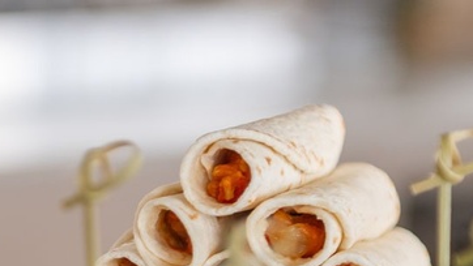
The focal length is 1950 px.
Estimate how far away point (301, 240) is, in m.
0.699
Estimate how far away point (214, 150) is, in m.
0.700
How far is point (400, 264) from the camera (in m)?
0.723
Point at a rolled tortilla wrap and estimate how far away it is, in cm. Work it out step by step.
Pixel: (261, 159)
Opposite edges: (183, 189), (344, 127)
Span in pixels = √((344 - 183)² + (189 - 127)²) = 173 px
Actual span ≈ 6.2 cm
Distance from the camera = focal length × actual span / span in pixels = 1950 × 6.2 / 173 = 69.9 cm
